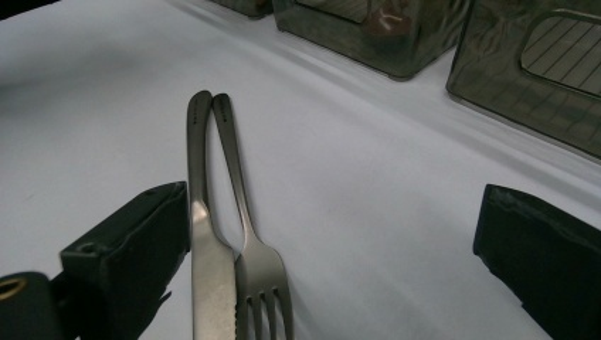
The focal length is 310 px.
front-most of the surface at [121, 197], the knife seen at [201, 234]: The knife seen at [201, 234]
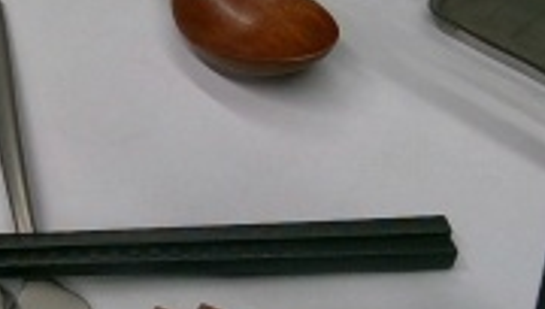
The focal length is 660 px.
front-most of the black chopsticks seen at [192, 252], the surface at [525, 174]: The black chopsticks seen at [192, 252]
